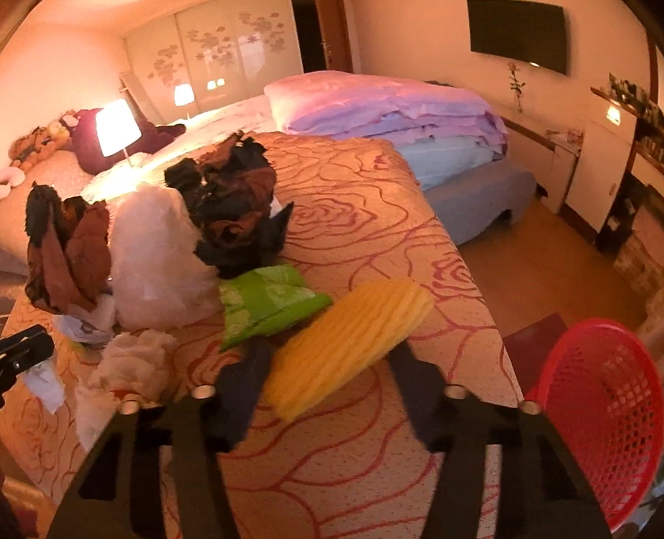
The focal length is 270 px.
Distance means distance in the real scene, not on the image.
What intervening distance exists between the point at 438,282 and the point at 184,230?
5.91 inches

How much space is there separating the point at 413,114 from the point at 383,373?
0.825 meters

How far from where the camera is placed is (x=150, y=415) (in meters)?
0.061

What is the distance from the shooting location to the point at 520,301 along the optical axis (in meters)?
0.787

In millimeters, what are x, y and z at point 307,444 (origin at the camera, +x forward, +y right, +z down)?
(96, -10, 75)

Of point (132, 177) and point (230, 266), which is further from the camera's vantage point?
point (132, 177)

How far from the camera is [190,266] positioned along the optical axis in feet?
0.424

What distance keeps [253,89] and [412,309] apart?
3.868 metres

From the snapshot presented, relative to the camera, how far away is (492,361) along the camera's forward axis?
4.32 inches

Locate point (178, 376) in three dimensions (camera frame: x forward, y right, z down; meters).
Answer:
(0.121, -0.085, 0.059)

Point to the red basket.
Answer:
[605, 420]

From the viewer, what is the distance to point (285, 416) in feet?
0.292

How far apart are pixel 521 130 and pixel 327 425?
1.762m

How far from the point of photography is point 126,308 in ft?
0.383

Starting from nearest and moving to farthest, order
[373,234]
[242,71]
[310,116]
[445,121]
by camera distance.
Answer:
[373,234] < [310,116] < [445,121] < [242,71]

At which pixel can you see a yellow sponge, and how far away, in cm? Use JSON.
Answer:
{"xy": [346, 342], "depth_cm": 9.9}

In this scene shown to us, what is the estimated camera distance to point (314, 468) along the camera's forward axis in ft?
0.289

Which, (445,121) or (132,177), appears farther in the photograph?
(132,177)

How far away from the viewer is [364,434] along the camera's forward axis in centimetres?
9.7
